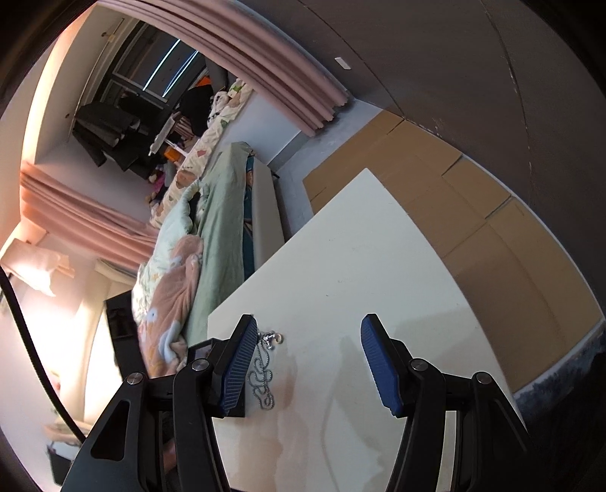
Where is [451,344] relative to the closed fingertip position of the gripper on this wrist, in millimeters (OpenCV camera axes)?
(108, 27, 14)

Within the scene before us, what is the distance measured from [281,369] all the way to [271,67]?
1525 millimetres

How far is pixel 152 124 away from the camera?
1.863 meters

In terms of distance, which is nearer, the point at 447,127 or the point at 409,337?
the point at 409,337

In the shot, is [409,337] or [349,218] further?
[349,218]

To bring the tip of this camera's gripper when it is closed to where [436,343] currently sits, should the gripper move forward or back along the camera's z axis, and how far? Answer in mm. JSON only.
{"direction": "forward", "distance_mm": 24}

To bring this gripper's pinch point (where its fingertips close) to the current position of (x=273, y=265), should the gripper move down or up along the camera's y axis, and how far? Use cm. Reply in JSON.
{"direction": "up", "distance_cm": 2.9}

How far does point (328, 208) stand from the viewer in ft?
1.062

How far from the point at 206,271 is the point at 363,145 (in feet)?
3.195

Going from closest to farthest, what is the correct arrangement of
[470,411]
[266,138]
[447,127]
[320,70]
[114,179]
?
[470,411] → [447,127] → [320,70] → [266,138] → [114,179]

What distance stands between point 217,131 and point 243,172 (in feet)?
1.936

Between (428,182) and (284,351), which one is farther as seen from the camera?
(428,182)

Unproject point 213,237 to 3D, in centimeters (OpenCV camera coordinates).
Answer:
(-30.9, -7.7, 73.2)

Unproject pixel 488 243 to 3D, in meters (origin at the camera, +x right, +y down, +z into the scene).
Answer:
(0.501, -0.048, 0.500)

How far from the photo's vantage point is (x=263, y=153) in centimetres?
162.8

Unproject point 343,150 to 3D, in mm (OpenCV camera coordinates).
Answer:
(210, -623, 1202)

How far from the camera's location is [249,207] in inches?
40.74

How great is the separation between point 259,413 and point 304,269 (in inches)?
8.16

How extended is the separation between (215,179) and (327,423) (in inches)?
48.41

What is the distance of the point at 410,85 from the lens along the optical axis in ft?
1.892

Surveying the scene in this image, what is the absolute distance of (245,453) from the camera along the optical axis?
23.5cm

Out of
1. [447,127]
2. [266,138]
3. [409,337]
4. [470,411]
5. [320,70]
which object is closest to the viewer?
[470,411]

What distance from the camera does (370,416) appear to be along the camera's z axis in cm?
16.3

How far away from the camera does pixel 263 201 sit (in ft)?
3.734

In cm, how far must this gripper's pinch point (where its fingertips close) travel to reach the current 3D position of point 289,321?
16.9

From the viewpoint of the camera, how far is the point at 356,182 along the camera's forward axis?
0.298m

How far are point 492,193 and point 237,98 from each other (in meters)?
1.571
